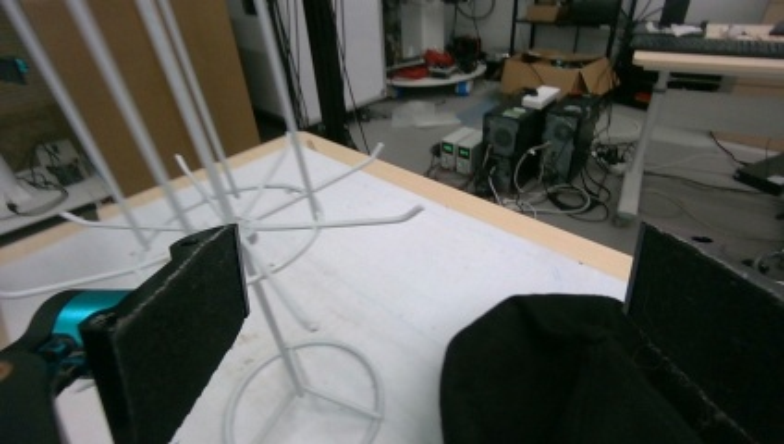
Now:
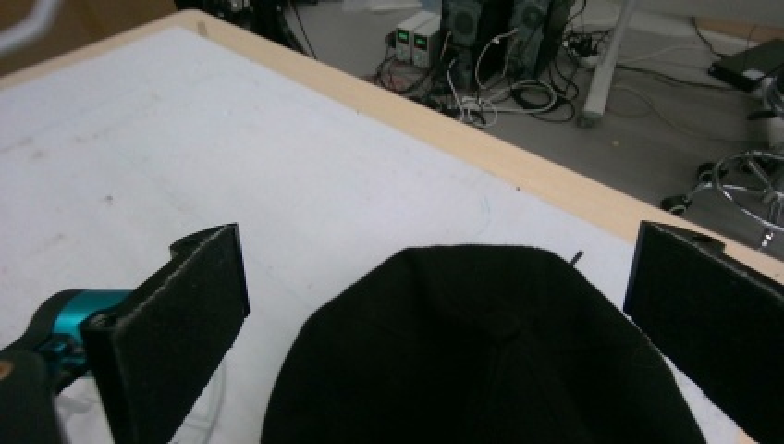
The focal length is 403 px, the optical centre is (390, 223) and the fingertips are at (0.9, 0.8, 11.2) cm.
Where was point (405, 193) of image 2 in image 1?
[494, 265]
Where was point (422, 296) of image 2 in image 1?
[531, 323]
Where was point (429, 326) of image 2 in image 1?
[540, 340]
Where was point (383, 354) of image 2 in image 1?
[511, 357]
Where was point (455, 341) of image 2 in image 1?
[561, 347]
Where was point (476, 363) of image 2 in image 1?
[579, 356]
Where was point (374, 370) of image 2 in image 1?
[507, 367]
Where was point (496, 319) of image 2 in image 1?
[588, 330]
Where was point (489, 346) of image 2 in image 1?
[588, 344]
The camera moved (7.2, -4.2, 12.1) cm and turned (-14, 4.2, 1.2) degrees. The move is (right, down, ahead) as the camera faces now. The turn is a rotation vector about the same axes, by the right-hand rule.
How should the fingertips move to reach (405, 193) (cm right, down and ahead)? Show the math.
Match in image 1: (494, 265)
Lens distortion: small
With the camera's turn undone = (494, 265) rotated by (14, -4.2, -1.2) degrees = (463, 164)
Parallax in x = 463 − 405 = 58 px
Pixels from centre = 463 − 390 = 73 px
Depth = (focal length × move right − pixels from centre × move ahead) / parallax = (403 × 7.2 − 73 × 12.1) / 58 = (2901.6 − 883.3) / 58 = 2018.3 / 58 = 34.8 cm
Right of the camera = (x − centre x) × depth / focal length = (405 − 390) × 34.8 / 403 = 1.3 cm
Down from the camera = (y − centre y) × depth / focal length = (193 − 223) × 34.8 / 403 = -2.6 cm
Offset = (right, down, depth) − fingertips = (1.3, -2.6, 34.8) − (0.9, 0.8, 11.2) = (0.4, -3.4, 23.6) cm
Between the fingers? no
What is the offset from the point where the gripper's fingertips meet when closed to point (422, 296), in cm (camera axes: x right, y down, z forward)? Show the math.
Match in image 1: (531, 323)
Lens distortion: small
With the camera's turn undone = (531, 323) rotated by (14, -4.2, -1.2) degrees = (496, 219)
Parallax in y = 219 − 296 = -77 px
Pixels from centre = 219 − 223 = -4 px
Depth = (focal length × move down − pixels from centre × move ahead) / parallax = (403 × (-4.2) − (-4) × 12.1) / (-77) = (-1692.6 − (-48.4)) / (-77) = -1644.2 / (-77) = 21.4 cm
Right of the camera = (x − centre x) × depth / focal length = (422 − 390) × 21.4 / 403 = 1.7 cm
Down from the camera = (y − centre y) × depth / focal length = (296 − 223) × 21.4 / 403 = 3.9 cm
Offset = (right, down, depth) − fingertips = (1.7, 3.9, 21.4) − (0.9, 0.8, 11.2) = (0.8, 3.1, 10.2) cm
Between the fingers? no
